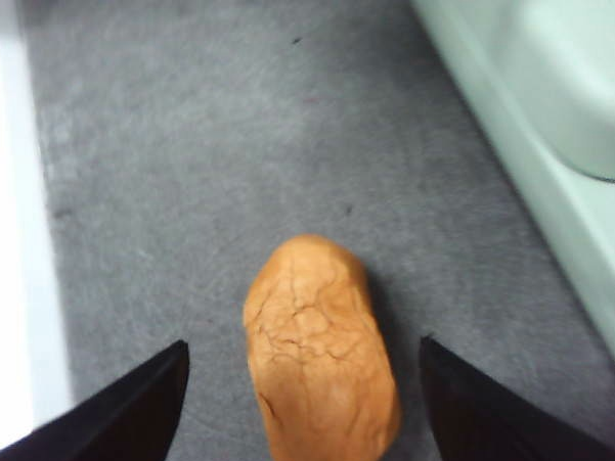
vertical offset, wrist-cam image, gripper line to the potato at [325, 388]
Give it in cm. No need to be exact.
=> down: 3 centimeters
